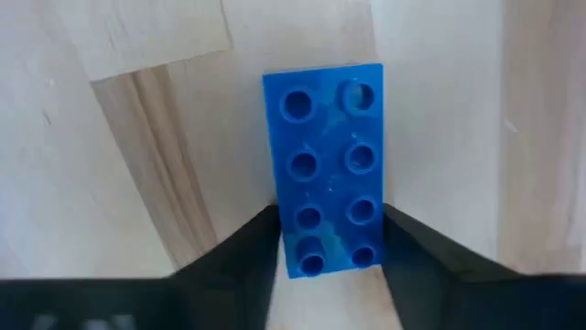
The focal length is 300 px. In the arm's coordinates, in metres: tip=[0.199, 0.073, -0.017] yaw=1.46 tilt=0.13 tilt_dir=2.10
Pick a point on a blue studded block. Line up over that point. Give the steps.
Blue studded block: at (326, 157)
Where the gripper would land: (326, 216)
Gap right in the image ≈ -0.004 m
Gap up in the image ≈ 0.027 m
Image right, in the arm's axes = (cos(yaw), sin(yaw)) = (cos(1.46), sin(1.46)) = (0.111, 0.994)
Image up, in the arm's axes = (-sin(yaw), cos(yaw)) = (-0.994, 0.111)
Move = gap right · image right + gap up · image up = -0.004 · (0.111, 0.994) + 0.027 · (-0.994, 0.111) = (-0.027, -0.001) m
Goal = tip + move = (0.199, 0.073) + (-0.027, -0.001) = (0.172, 0.072) m
Length of the move = √((-0.027)² + (-0.001)²) = 0.027 m
Lined up to begin with (within 0.02 m)? 0.027 ≥ 0.02, so no
